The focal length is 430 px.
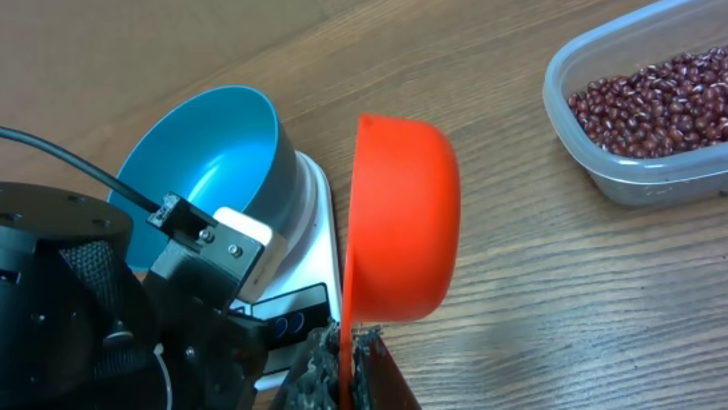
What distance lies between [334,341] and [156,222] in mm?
167

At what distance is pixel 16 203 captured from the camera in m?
0.144

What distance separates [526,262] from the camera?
29.8 cm

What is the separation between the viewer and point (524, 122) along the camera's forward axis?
0.354 metres

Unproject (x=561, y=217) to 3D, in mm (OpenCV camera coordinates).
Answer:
(137, 8, 303)

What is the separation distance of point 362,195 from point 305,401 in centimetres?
4.7

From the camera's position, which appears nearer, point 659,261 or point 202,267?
point 202,267

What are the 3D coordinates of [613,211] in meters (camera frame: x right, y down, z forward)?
(0.166, 0.004, 0.291)

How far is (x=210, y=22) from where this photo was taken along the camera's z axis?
1.786 feet

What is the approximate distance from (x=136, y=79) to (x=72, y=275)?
55.5cm

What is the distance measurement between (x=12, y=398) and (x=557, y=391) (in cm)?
25.7

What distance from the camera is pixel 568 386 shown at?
0.832ft

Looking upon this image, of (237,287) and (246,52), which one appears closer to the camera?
(237,287)

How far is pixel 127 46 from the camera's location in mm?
560

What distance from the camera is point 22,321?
12.9 cm

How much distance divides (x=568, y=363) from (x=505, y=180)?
0.136 m

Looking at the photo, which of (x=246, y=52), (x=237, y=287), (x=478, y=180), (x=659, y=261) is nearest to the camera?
(x=237, y=287)

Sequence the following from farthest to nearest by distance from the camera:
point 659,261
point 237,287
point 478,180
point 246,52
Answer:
point 246,52
point 478,180
point 659,261
point 237,287

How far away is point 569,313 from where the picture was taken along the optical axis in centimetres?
27.2

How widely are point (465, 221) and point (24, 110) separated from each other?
67.3 cm

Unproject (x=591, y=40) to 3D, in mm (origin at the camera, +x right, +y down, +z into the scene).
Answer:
(146, -106, 278)

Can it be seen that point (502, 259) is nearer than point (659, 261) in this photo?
No

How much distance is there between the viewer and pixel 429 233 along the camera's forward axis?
0.325 ft
